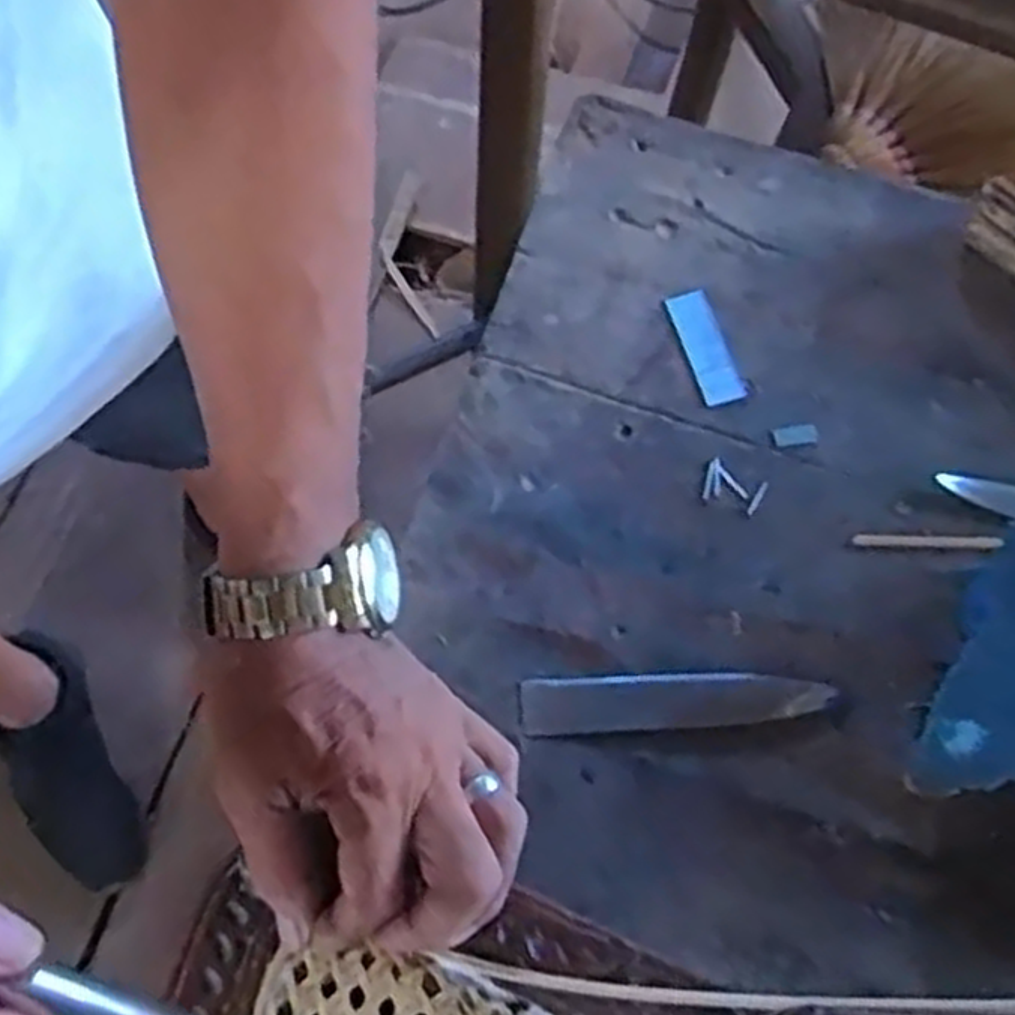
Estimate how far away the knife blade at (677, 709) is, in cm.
46.8
